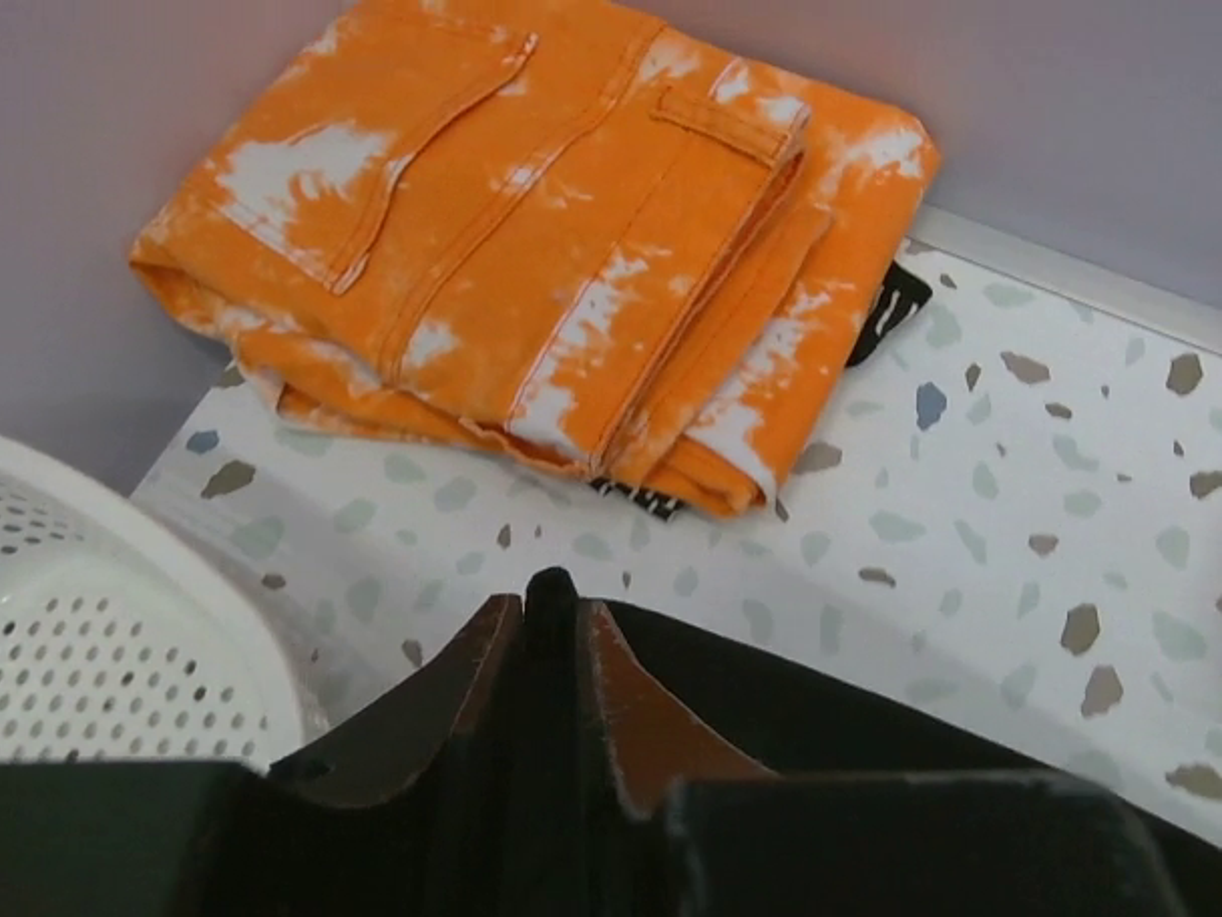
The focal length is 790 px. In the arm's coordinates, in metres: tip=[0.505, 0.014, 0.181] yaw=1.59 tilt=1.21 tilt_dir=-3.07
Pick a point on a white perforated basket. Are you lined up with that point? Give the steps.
White perforated basket: at (77, 604)
Where the gripper would land, going straight down: (622, 706)
Error right in the picture ~ -0.236 m
Error up in the picture ~ 0.046 m
Picture right, in the arm's axes = (cos(yaw), sin(yaw)) = (cos(1.59), sin(1.59)) = (-0.019, 1.000)
Picture up, in the arm's axes = (-sin(yaw), cos(yaw)) = (-1.000, -0.019)
Move = error right * picture right + error up * picture up = -0.236 * (-0.019, 1.000) + 0.046 * (-1.000, -0.019) = (-0.042, -0.237) m
Target = tip + move = (0.505, 0.014) + (-0.042, -0.237) = (0.463, -0.223) m
Distance to move = sqrt((-0.042)**2 + (-0.237)**2) = 0.241 m
Lined up (within 0.02 m)? 0.241 >= 0.02, so no
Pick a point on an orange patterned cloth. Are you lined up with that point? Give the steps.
Orange patterned cloth: at (539, 244)
Where the gripper would land, going straight down: (622, 706)
Error right in the picture ~ -0.026 m
Error up in the picture ~ 0.174 m
Picture right, in the arm's axes = (cos(yaw), sin(yaw)) = (cos(1.59), sin(1.59)) = (-0.019, 1.000)
Picture up, in the arm's axes = (-sin(yaw), cos(yaw)) = (-1.000, -0.019)
Move = error right * picture right + error up * picture up = -0.026 * (-0.019, 1.000) + 0.174 * (-1.000, -0.019) = (-0.174, -0.029) m
Target = tip + move = (0.505, 0.014) + (-0.174, -0.029) = (0.331, -0.015) m
Distance to move = sqrt((-0.174)**2 + (-0.029)**2) = 0.176 m
Lined up (within 0.02 m)? 0.176 >= 0.02, so no
